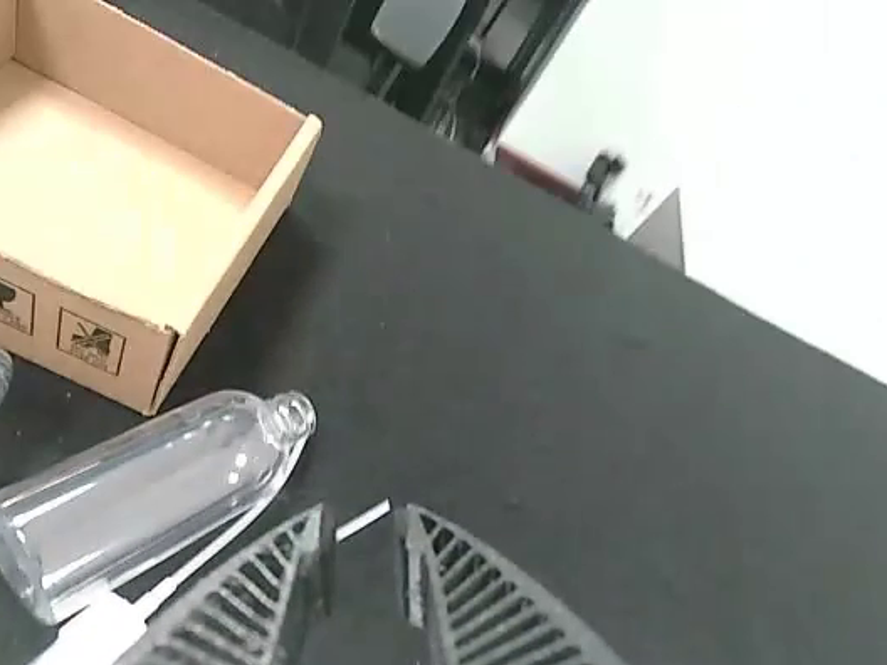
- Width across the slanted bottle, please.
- 4.2 cm.
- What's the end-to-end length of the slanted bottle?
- 12.2 cm.
